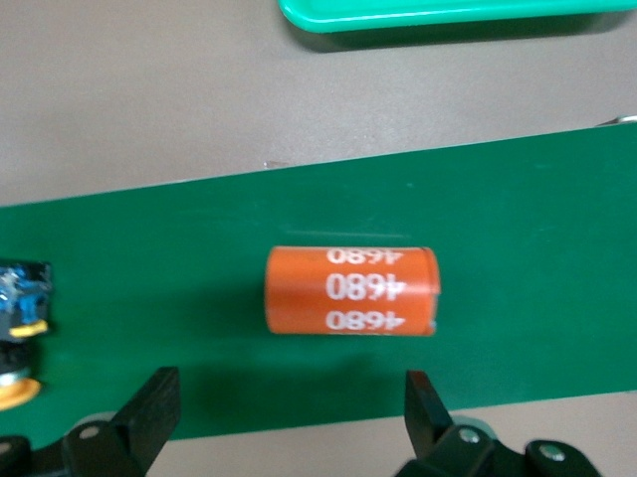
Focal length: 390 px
3D distance between the orange cylinder located at column 349, row 290 and point column 181, row 187 (inches): 4
nearer of point column 170, row 336 and the orange cylinder located at column 349, row 290: orange cylinder located at column 349, row 290
which nearer point column 189, row 103 vs point column 477, row 244: point column 477, row 244
farther target (point column 181, row 187, point column 362, row 42): point column 362, row 42
point column 397, row 347 camera range (inches): 9
point column 192, row 391 depth from viewpoint (inches): 9
dist point column 192, row 391 to point column 397, row 347 (inches): 5
